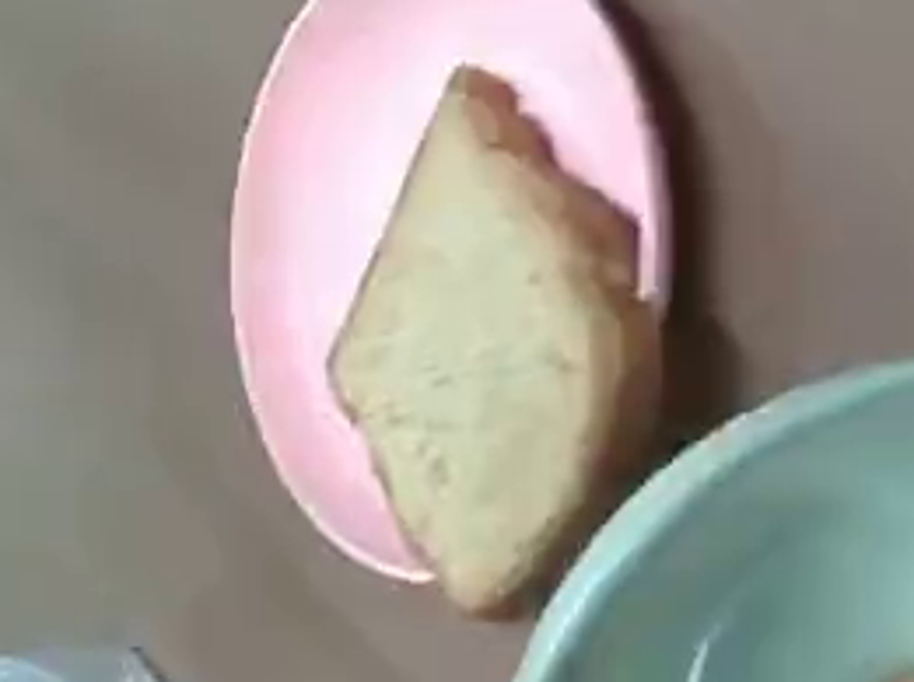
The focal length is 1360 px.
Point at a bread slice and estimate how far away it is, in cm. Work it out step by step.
Pixel: (495, 347)
Edges: (421, 553), (577, 182)
Size in pixels = √((577 - 421)² + (553 - 182)²) = 402 px
Physical size ≈ 11.3 cm
Depth = focal length × physical size / size in pixels = 1360 × 11.3 / 402 = 38.2 cm
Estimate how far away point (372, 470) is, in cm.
41.2
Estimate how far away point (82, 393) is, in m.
0.628
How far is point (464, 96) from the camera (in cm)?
39.2
